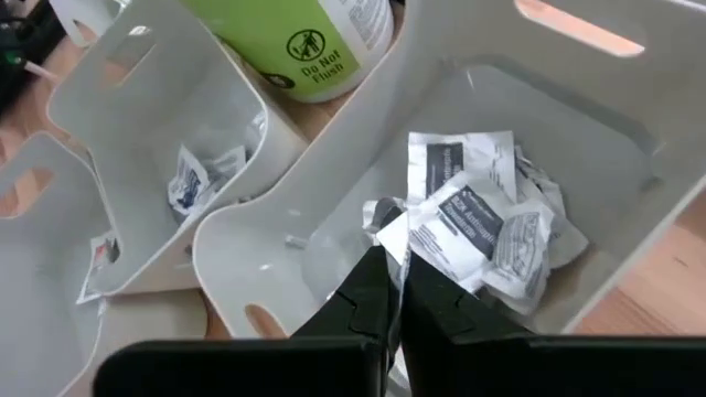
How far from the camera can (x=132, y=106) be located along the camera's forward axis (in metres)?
0.304

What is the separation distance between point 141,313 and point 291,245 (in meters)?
0.093

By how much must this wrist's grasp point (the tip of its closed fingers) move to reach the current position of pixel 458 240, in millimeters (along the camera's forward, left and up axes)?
(67, -38, -3)

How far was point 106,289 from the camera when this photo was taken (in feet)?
0.623

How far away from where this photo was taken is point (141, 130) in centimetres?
32.0

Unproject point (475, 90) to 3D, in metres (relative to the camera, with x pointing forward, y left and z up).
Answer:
(0.216, -0.070, 0.064)

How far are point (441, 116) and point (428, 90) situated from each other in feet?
0.059

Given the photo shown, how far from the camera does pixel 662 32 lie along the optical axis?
12.4cm

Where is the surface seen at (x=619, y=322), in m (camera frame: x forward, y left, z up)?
(0.161, -0.118, -0.057)

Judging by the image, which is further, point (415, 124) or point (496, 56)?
point (415, 124)

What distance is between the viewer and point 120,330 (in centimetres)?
18.9

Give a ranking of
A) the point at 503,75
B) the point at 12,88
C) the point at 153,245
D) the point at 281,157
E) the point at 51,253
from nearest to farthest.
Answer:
the point at 281,157 < the point at 503,75 < the point at 153,245 < the point at 51,253 < the point at 12,88

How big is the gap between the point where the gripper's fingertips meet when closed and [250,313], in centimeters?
9.6

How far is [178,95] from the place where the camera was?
318 millimetres

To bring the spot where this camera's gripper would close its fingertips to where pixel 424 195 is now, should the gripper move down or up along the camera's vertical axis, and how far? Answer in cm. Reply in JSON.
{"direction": "up", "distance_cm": 1.9}

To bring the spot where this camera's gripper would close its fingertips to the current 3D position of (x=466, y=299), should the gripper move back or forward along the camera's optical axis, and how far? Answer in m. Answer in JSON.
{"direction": "back", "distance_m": 0.039}

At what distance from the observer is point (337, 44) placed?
0.712ft

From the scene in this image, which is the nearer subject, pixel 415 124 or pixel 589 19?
pixel 589 19

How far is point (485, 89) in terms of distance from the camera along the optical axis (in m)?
0.213

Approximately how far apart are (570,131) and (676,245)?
0.231ft

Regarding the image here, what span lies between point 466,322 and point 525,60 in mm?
172

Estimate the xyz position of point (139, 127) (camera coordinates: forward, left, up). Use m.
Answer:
(0.318, 0.197, 0.063)

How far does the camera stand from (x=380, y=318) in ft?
0.211

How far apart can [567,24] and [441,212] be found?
102 mm

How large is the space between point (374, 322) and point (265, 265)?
0.147m

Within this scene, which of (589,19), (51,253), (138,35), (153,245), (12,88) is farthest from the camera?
(12,88)
